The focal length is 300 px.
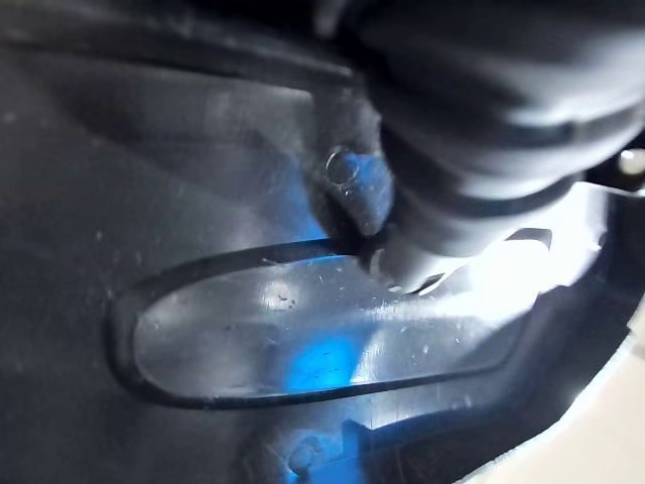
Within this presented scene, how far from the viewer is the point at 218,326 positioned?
81 mm

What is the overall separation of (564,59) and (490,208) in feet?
0.09

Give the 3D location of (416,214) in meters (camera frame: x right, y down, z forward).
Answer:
(0.019, -0.008, 0.067)

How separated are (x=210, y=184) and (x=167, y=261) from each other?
0.02m

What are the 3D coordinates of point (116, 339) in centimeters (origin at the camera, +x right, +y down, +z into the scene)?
(-5.3, 2.2, 7.3)

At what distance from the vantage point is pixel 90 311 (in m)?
0.07

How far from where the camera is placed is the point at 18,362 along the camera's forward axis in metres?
0.06

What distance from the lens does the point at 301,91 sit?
6.7 centimetres

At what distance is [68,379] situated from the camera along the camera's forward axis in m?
0.07

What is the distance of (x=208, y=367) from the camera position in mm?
83

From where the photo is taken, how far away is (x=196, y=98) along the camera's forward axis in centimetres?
6.1

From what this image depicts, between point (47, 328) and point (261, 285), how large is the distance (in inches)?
1.85

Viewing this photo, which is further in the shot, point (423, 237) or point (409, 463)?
point (409, 463)

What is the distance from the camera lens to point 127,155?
2.44 inches

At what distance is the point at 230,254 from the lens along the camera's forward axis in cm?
7.6

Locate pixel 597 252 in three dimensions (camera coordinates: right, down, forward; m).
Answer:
(0.116, 0.002, 0.134)

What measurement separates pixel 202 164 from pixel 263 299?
38mm

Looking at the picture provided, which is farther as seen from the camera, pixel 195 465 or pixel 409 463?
pixel 409 463

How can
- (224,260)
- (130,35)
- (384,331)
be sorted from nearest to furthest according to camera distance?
(130,35) < (224,260) < (384,331)

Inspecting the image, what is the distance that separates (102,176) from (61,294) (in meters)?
0.03

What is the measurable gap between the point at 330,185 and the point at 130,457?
0.09 metres

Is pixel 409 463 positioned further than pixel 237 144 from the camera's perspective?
Yes

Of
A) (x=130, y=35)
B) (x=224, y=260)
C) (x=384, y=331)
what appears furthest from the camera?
(x=384, y=331)
